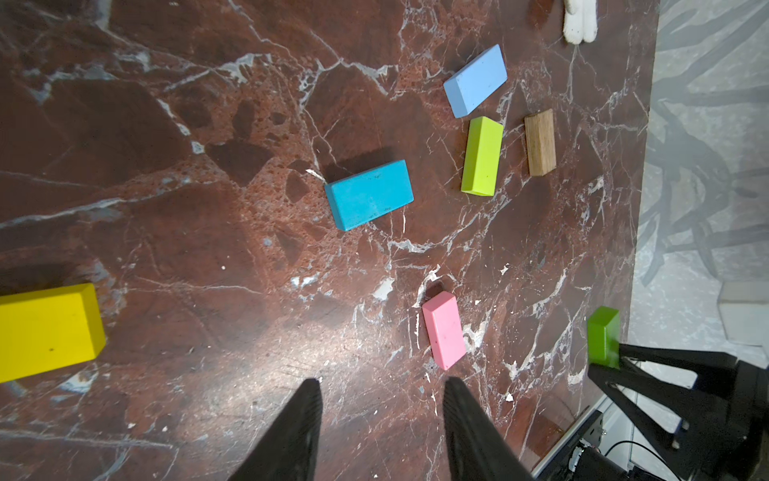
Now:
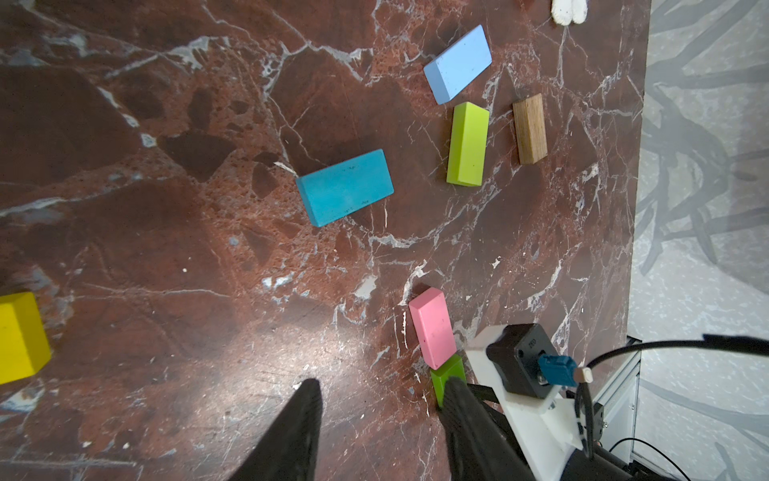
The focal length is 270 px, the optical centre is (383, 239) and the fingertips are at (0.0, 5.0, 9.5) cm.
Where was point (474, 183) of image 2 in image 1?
[487, 193]
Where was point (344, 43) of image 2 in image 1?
[373, 60]
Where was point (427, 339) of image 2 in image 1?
[439, 341]
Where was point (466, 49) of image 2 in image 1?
[484, 67]
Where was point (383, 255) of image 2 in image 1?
[400, 259]
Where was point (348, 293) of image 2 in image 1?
[367, 294]
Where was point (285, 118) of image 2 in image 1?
[318, 128]
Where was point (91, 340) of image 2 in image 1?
[140, 329]
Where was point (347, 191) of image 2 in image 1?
[372, 198]
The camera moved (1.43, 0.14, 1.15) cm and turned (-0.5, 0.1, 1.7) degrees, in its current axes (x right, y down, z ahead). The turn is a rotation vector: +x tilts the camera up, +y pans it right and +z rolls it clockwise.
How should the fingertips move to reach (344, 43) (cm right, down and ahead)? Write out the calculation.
Match in image 1: (373, 60)
Lens distortion: small
With the camera's turn undone = (373, 60) rotated by (0.5, -0.1, -1.7) degrees = (367, 57)
Disparity in x = 367 - 344 = 23 px
Pixels from centre = 367 - 383 = -16 px
Depth = (focal length · move right - pixels from centre · move ahead) / disparity = (270 · 1.43 - (-16) · 1.15) / 23 = (386.1 - (-18.4)) / 23 = 404.5 / 23 = 17.6 cm
Right of the camera ≈ -2.5 cm
Down from the camera ≈ -12.0 cm
From the fingertips = (right, down, depth) - fingertips = (-2.5, -12.0, 17.6) - (0.0, 5.0, 9.5) = (-2.5, -17.0, 8.1) cm
If I closed now, would that point be between the fingertips? no
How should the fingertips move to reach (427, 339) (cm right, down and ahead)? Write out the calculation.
Match in image 1: (439, 341)
Lens distortion: small
With the camera's turn undone = (439, 341) rotated by (0.5, -0.1, -1.7) degrees = (441, 337)
Disparity in x = 441 - 427 = 14 px
Pixels from centre = 441 - 383 = 58 px
Depth = (focal length · move right - pixels from centre · move ahead) / disparity = (270 · 1.43 - 58 · 1.15) / 14 = (386.1 - 66.7) / 14 = 319.4 / 14 = 22.8 cm
Right of the camera ≈ 3.8 cm
Down from the camera ≈ 7.9 cm
From the fingertips = (right, down, depth) - fingertips = (3.8, 7.9, 22.8) - (0.0, 5.0, 9.5) = (3.8, 2.9, 13.3) cm
If I closed now, would that point be between the fingertips? no
